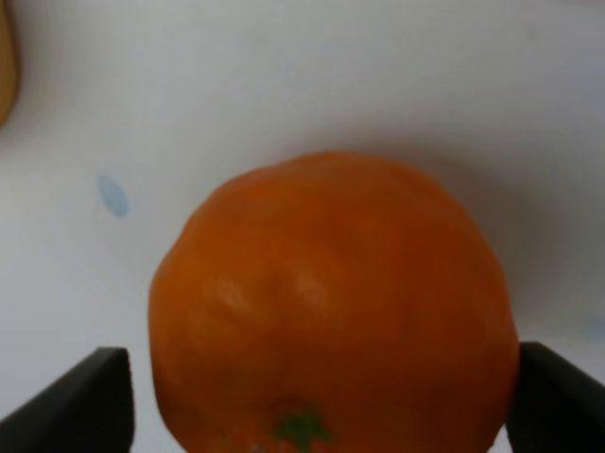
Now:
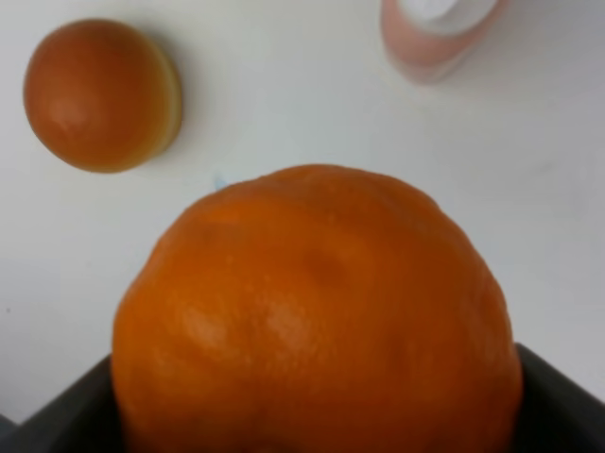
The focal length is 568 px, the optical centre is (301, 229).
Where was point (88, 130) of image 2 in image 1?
out of view
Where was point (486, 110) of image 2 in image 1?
out of view
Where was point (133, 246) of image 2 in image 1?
out of view
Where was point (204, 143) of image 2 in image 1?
[91, 105]
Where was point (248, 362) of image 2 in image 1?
moved
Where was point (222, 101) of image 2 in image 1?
[116, 14]
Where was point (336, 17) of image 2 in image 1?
out of view
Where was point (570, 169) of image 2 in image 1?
out of view
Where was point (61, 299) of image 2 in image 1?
out of view
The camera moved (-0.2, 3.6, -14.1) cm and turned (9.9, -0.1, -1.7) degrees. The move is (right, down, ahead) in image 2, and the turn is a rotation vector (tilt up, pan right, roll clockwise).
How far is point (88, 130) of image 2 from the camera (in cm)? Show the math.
Match in image 1: out of view, so can't triangulate
Depth ~ 23.1 cm
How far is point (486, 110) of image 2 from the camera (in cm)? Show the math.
Match in image 1: out of view, so can't triangulate
Depth ~ 26.0 cm
